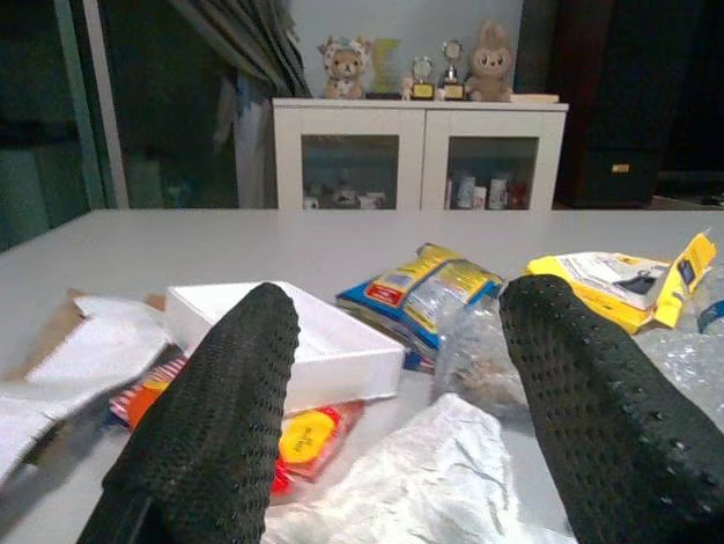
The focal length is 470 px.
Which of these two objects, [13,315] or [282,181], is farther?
[282,181]

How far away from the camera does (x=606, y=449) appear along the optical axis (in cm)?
6.5

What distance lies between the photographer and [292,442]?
9.60 inches

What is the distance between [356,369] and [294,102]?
0.96m

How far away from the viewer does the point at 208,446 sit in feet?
0.20

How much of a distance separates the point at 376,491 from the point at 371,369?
76 millimetres

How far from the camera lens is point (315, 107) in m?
1.11

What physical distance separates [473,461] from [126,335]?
9.60 inches

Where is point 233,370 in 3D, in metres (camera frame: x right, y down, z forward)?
(-0.020, 0.015, 0.071)

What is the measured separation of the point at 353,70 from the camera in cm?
132.9

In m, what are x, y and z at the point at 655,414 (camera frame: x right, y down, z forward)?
(0.038, 0.018, 0.060)

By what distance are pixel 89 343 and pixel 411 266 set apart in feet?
0.82

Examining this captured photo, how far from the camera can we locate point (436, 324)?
36.0 cm

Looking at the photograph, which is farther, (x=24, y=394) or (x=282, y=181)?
(x=282, y=181)

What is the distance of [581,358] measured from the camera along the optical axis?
73mm

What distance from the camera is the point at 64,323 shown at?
0.34 meters

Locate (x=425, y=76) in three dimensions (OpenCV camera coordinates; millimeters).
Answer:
(188, -586, 1401)

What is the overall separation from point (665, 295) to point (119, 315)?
431mm

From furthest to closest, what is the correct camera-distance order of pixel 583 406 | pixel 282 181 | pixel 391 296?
pixel 282 181 > pixel 391 296 > pixel 583 406

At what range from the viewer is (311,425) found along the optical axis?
257mm

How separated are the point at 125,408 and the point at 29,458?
4.6 cm

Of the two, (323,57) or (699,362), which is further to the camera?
(323,57)

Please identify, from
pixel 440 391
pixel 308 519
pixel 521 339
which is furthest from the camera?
pixel 440 391
